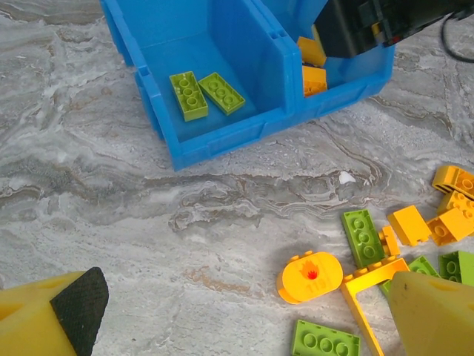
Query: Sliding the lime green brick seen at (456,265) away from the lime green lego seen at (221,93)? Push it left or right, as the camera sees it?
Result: right
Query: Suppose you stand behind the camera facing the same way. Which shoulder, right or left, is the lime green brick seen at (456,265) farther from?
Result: left
